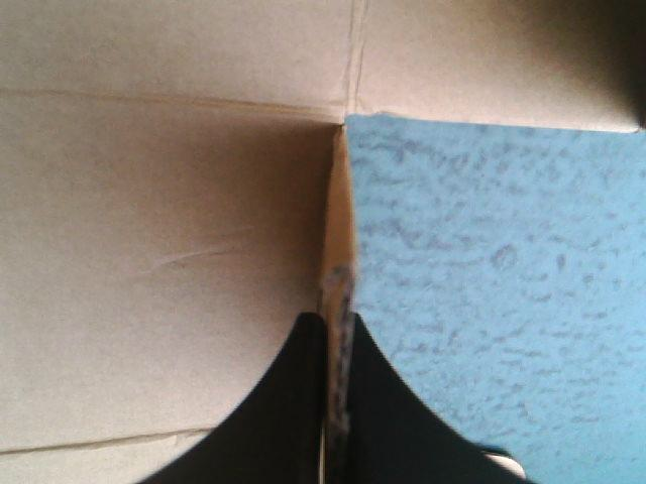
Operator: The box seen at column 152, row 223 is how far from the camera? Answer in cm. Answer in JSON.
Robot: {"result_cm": 13.0}
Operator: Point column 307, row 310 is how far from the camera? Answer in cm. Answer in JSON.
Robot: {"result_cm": 15.4}
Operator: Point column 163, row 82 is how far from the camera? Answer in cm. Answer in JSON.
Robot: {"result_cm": 12.0}
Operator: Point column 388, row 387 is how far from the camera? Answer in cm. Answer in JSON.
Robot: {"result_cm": 8.5}
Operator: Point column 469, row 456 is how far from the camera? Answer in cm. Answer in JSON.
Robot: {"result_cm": 6.5}
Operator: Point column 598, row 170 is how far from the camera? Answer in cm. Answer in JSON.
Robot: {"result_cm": 16.9}
